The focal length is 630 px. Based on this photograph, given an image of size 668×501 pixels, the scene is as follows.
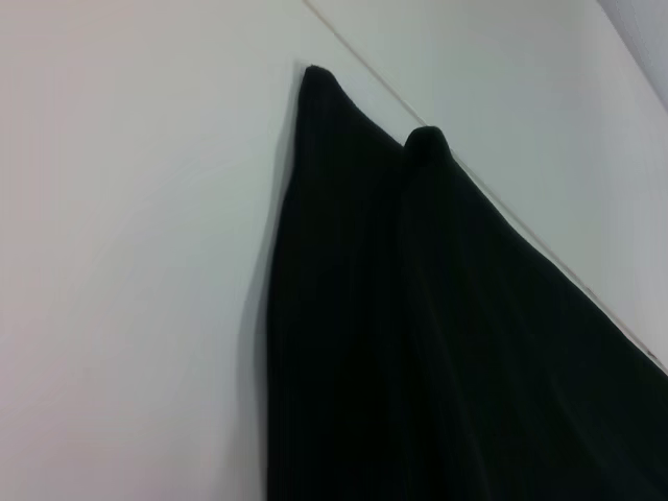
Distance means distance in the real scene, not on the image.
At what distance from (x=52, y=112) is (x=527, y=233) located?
0.31 metres

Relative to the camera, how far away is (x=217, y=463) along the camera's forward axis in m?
0.18

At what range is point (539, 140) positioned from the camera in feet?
1.59

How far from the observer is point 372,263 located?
0.849 ft

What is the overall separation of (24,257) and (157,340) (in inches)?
1.60

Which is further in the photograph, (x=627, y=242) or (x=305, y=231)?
(x=627, y=242)

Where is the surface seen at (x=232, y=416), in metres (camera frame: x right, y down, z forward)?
(-0.028, 0.048, 0.186)

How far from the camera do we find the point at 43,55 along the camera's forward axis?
0.595 feet

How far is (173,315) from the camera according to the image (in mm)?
184

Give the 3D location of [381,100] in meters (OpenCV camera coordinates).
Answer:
(0.027, -0.078, 0.321)

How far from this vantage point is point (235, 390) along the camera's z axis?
0.19 metres

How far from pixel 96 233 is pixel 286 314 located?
0.07 metres

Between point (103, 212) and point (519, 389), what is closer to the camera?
point (103, 212)

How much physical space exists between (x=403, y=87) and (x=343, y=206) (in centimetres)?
11.5

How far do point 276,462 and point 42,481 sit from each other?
0.07m

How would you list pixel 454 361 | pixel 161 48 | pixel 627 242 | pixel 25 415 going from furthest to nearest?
pixel 627 242
pixel 454 361
pixel 161 48
pixel 25 415

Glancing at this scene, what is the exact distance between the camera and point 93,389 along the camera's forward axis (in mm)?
158

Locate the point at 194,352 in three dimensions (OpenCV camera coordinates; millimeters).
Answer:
(-38, 28, 184)

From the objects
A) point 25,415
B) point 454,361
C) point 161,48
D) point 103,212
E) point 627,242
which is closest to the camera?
point 25,415

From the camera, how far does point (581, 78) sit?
2.139ft

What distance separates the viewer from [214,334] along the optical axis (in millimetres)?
192

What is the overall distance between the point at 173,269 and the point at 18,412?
6.0 cm

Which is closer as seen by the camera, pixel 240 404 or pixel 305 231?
pixel 240 404
